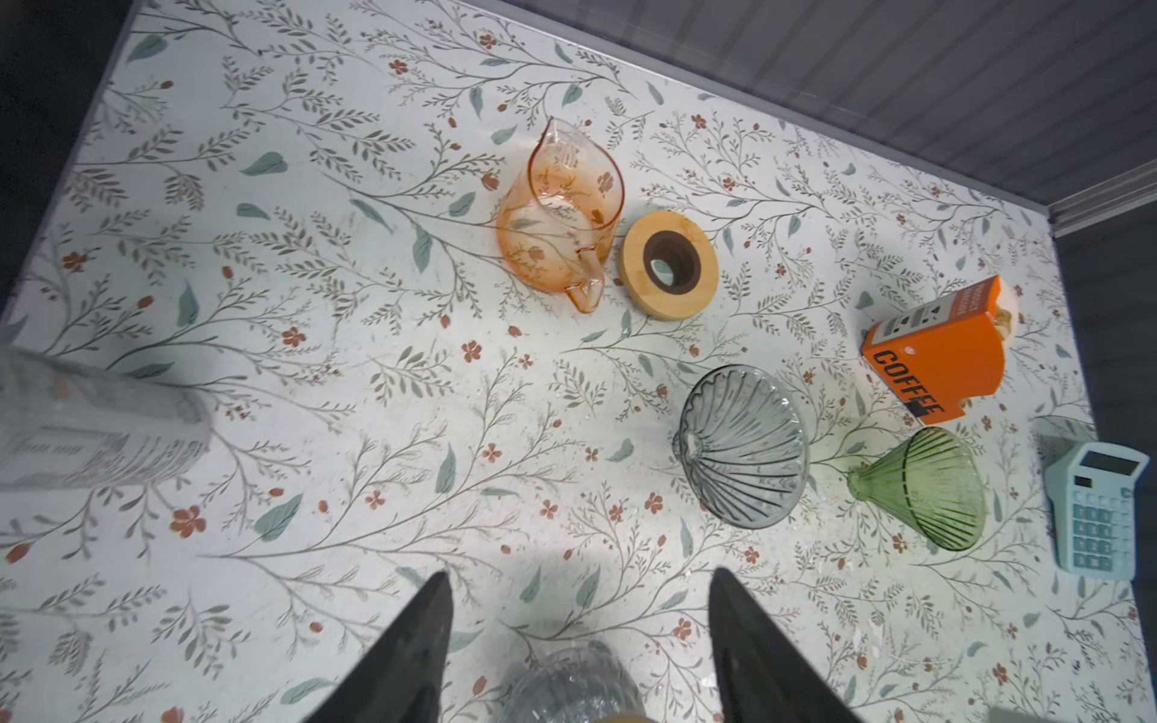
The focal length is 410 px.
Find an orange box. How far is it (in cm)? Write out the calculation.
Location: (933, 363)
Edges: (929, 302), (969, 398)
Apparent size = sqrt((969 - 929)^2 + (398 - 302)^2) = 104 px
Actual size: about 9.8 cm
Distance = focal length * actual size / apparent size = 410 * 9.8 / 104 = 38.6 cm
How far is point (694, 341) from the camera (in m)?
0.40
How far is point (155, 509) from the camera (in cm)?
25.9
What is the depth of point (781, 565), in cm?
37.6
